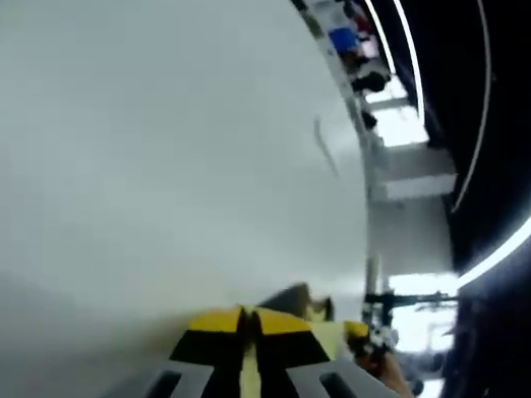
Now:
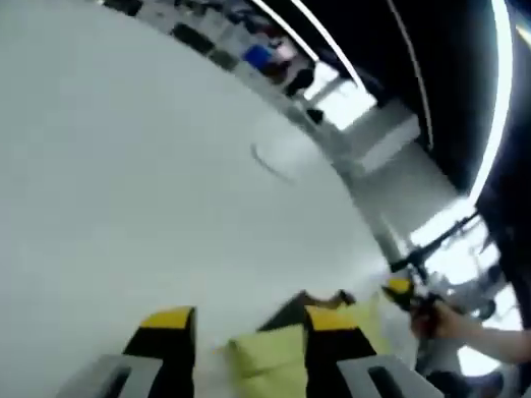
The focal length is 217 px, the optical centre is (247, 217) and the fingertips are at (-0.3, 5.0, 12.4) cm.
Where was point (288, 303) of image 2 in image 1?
[288, 290]
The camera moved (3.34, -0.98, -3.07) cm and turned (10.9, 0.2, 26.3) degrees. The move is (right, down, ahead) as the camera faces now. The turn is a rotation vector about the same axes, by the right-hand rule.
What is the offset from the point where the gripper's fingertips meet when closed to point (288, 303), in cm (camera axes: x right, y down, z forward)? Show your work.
In image 1: (288, 290)
Lens distortion: small
Corrected for the turn = (288, 290) rotated by (-10.9, -0.2, -26.3) degrees = (330, 309)
Parallax in x = 330 - 288 = 42 px
Pixels from centre = 330 - 247 = 83 px
Depth = (focal length × move right - pixels from centre × move ahead) / parallax = (217 × 3.34 - 83 × (-3.07)) / 42 = (724.78 - (-254.81)) / 42 = 979.59 / 42 = 23.3 cm
Right of the camera ≈ 4.7 cm
Down from the camera ≈ 9.9 cm
From the fingertips = (right, down, depth) - fingertips = (4.7, 9.9, 23.3) - (-0.3, 5.0, 12.4) = (5.0, 4.9, 10.9) cm
Would the fingertips close on that exact spot? no
